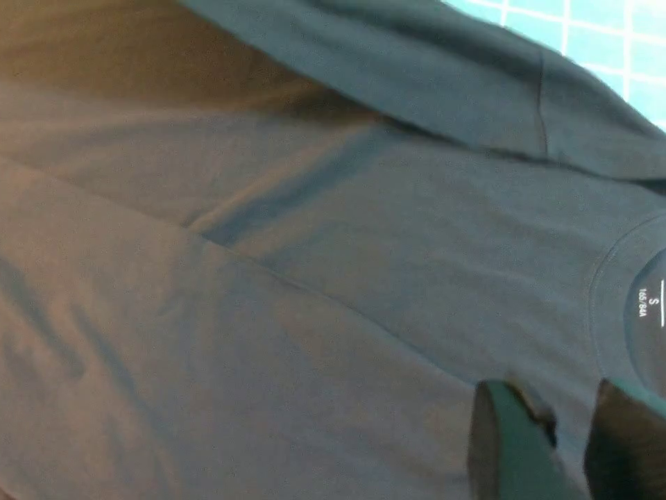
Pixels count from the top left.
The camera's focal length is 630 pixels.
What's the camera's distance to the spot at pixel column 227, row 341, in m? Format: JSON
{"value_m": 0.364}
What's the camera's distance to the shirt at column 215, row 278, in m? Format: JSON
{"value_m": 0.381}
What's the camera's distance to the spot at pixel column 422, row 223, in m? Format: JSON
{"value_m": 0.410}
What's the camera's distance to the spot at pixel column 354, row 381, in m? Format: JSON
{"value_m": 0.361}
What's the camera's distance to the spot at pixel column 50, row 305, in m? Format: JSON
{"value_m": 0.366}
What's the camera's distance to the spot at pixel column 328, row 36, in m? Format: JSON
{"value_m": 0.473}
